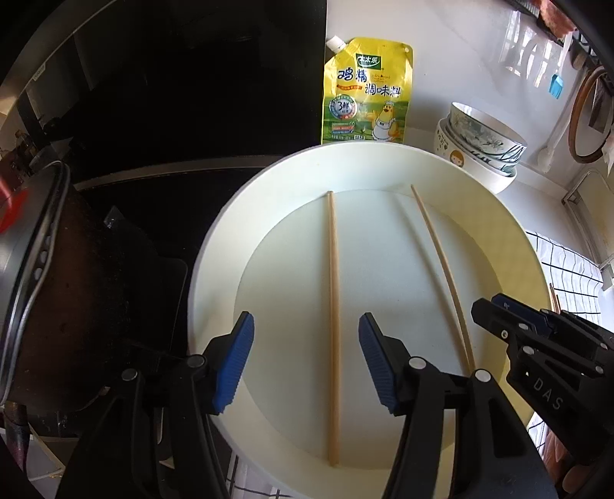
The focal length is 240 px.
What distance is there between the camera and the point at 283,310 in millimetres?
176

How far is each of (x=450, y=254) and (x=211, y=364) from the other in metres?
0.223

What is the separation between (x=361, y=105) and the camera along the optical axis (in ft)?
0.863

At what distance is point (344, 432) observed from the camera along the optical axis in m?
0.130

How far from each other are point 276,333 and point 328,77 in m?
0.298

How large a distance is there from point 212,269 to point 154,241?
147mm

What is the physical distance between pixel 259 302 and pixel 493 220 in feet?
0.784

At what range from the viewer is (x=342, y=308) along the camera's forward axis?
17.7 centimetres

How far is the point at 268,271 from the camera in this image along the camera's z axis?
0.191 meters

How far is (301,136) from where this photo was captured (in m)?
0.260

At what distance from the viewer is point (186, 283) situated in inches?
8.05

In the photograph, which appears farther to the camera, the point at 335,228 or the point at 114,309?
the point at 335,228

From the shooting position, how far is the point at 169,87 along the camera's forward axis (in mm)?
189

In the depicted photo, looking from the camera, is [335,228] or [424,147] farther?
[424,147]

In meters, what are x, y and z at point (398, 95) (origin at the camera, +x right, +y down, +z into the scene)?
(0.126, -0.223, 0.249)

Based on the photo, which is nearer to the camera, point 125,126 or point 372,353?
point 372,353

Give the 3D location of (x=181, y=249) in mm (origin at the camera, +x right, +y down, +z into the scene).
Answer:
(-133, -8, 224)

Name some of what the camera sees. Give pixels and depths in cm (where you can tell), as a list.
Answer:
- large cream plate (215, 276): 14.6 cm
- lid (35, 288)
- yellow seasoning pouch (368, 92): 25.2 cm
